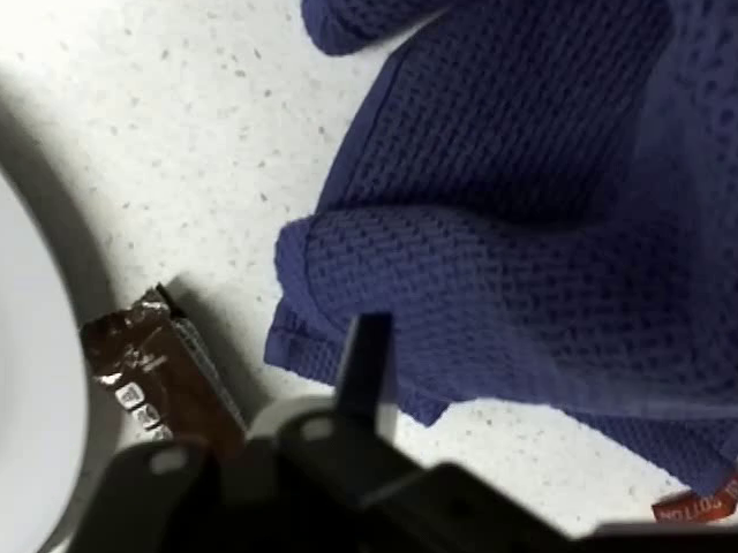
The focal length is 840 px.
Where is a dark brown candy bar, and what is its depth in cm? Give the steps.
Position in the image: (151, 366)
Edge pixels: (124, 409), (210, 362)
Apparent size = √((210 − 124)² + (409 − 362)²) = 98 px
True size ≈ 3.0 cm
Depth = focal length × true size ÷ apparent size = 840 × 3.0 ÷ 98 = 25.7 cm
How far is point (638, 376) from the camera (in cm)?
16.7
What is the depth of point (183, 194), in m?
0.275
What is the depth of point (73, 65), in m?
0.261
